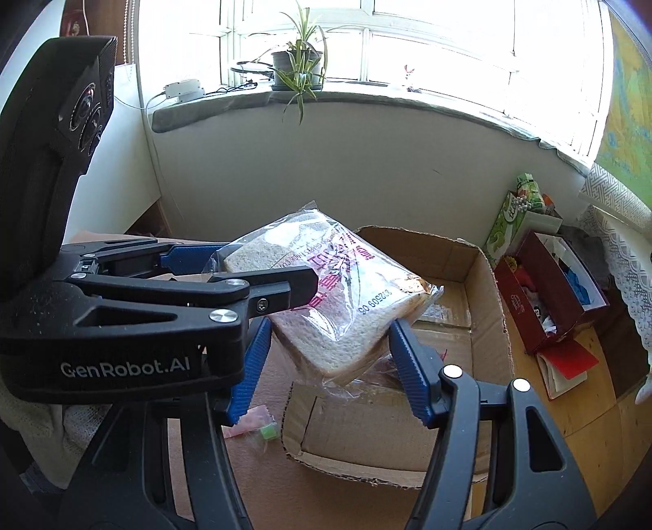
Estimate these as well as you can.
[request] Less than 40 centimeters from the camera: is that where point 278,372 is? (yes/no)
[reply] Yes.
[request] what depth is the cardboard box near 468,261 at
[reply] 28.3 centimeters.
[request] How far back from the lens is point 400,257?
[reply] 31.5 centimeters.
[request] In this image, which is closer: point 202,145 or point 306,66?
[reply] Point 306,66.
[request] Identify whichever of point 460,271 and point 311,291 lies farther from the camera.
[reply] Point 460,271.
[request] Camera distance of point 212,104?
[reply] 55.2 centimeters.
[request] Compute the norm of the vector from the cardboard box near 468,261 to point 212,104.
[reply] 71.0 centimeters.
